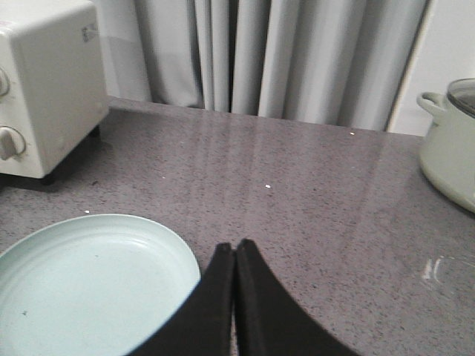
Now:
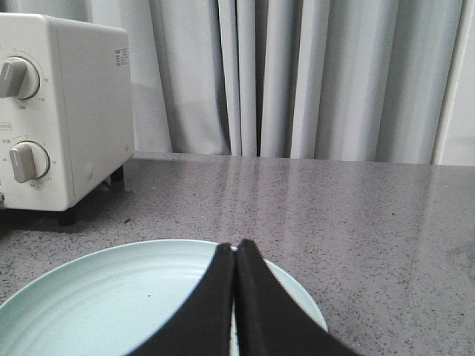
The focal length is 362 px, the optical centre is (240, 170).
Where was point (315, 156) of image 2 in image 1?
[283, 113]
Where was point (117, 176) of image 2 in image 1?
[93, 134]
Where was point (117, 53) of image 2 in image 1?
[84, 31]
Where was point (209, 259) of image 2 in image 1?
[145, 230]
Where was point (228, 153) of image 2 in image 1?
[202, 106]
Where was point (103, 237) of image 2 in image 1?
[73, 199]
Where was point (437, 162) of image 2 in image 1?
[390, 128]
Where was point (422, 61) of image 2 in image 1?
[389, 32]
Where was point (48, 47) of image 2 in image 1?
[13, 57]
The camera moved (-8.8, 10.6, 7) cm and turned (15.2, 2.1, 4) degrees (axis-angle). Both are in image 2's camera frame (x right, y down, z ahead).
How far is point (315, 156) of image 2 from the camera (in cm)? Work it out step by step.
Same point in image 1: (283, 113)
Lens distortion: small
Corrected for the turn = (283, 113) rotated by (-15.2, -2.1, -4) degrees = (269, 207)
Shift in y = 207 - 156 = 51 px
Pixels from centre = 207 - 170 = 37 px
Depth = (focal length · move down - pixels from centre · move ahead) / shift = (362 · 10.6 - 37 · 7) / 51 = (3837.2 - 259) / 51 = 3578.2 / 51 = 70.2 cm
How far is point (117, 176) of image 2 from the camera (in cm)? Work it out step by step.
Same point in image 1: (93, 134)
Lens distortion: small
Corrected for the turn = (93, 134) rotated by (-15.2, -2.1, -4) degrees = (76, 242)
Shift in y = 242 - 176 = 66 px
Pixels from centre = 242 - 170 = 72 px
Depth = (focal length · move down - pixels from centre · move ahead) / shift = (362 · 10.6 - 72 · 7) / 66 = (3837.2 - 504) / 66 = 3333.2 / 66 = 50.5 cm
